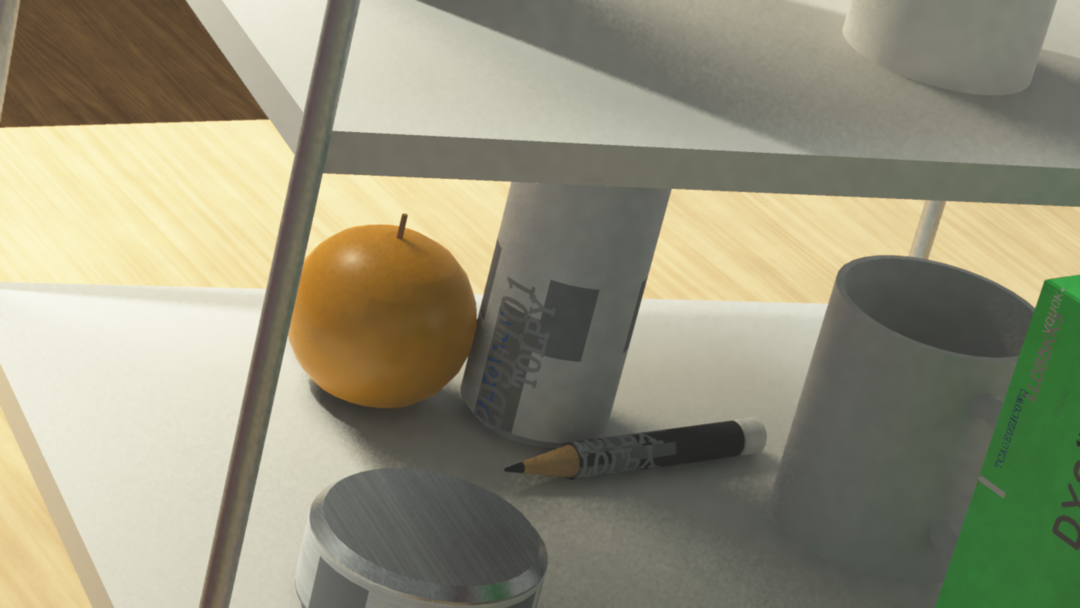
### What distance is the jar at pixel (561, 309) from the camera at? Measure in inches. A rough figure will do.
46 inches

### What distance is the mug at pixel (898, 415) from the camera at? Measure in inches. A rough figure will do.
45 inches

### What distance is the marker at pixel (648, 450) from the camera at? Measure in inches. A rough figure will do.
47 inches

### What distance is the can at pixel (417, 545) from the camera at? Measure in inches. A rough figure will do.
41 inches

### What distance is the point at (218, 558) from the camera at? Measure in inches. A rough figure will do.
37 inches

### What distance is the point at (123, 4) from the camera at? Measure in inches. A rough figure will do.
158 inches

